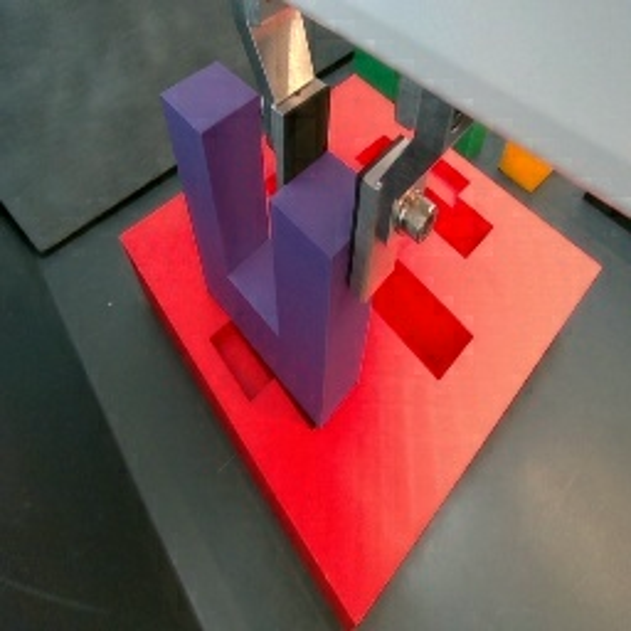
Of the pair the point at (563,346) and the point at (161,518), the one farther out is the point at (563,346).
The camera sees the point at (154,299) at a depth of 25.6 centimetres.
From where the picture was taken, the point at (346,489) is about 19.0 centimetres away.
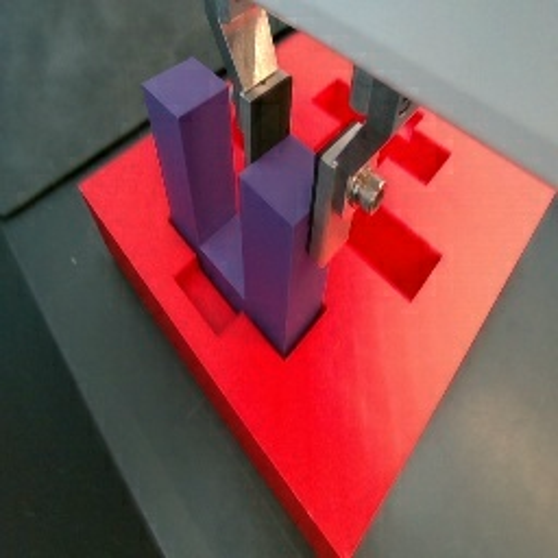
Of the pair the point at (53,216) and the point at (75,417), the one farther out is the point at (53,216).
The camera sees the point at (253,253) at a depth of 15.1 centimetres.
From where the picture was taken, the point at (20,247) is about 27.8 centimetres away.
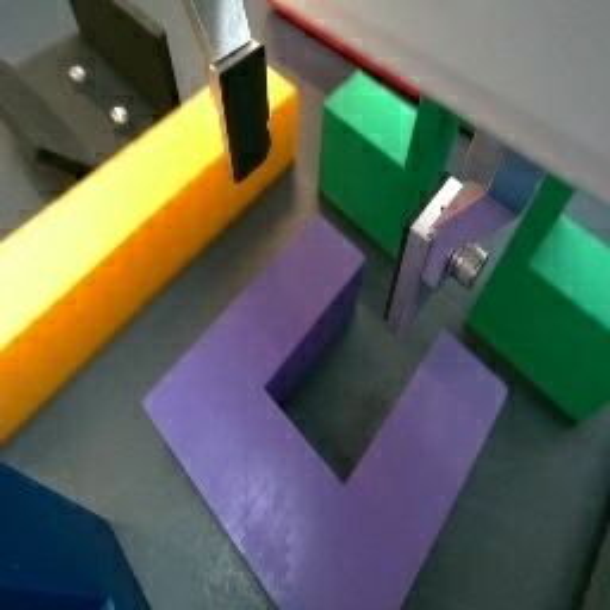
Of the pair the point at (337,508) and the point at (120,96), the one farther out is the point at (120,96).
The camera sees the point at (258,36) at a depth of 29.5 centimetres.
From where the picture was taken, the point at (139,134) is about 23.5 centimetres away.
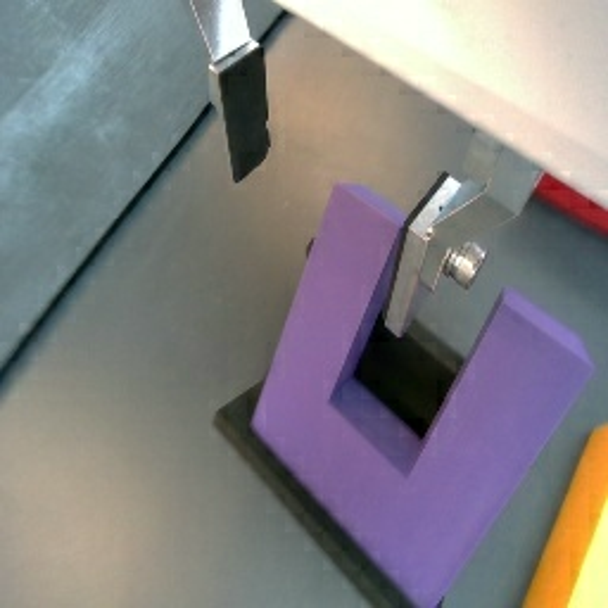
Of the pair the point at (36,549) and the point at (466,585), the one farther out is the point at (36,549).
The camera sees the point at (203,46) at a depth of 29.0 centimetres.
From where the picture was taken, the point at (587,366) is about 11.4 centimetres away.
